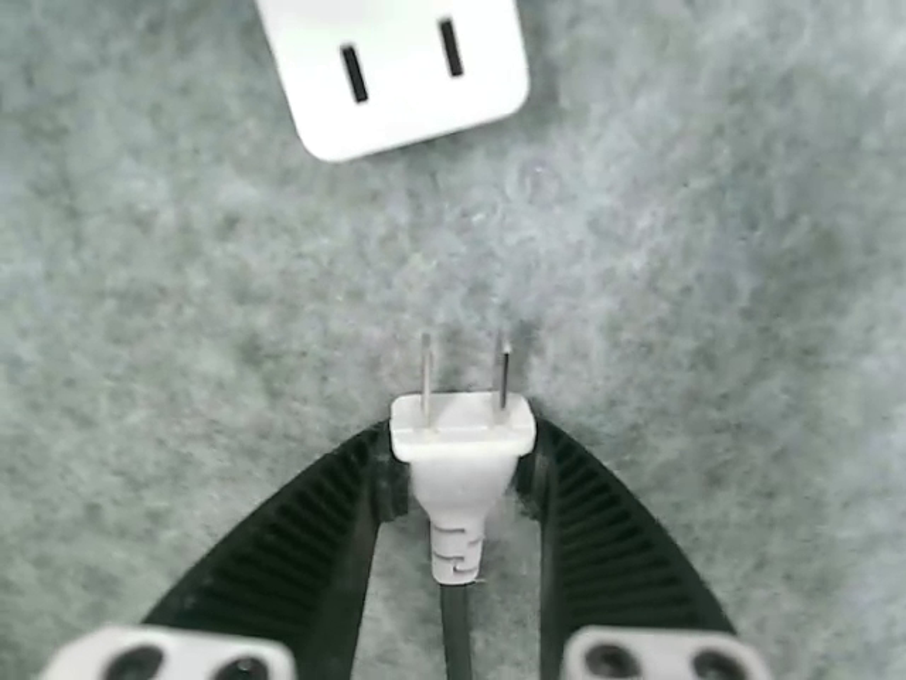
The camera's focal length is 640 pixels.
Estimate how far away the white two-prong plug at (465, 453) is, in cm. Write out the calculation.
Physical size ≈ 2.2 cm
Edge pixels: (411, 471), (536, 430)
Size in the image = √((536 − 411)² + (471 − 430)²) = 132 px
Distance = focal length × physical size ÷ size in the image = 640 × 2.2 ÷ 132 = 10.7 cm
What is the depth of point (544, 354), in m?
0.114
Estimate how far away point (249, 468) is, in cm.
11.9
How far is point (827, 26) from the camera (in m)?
0.096
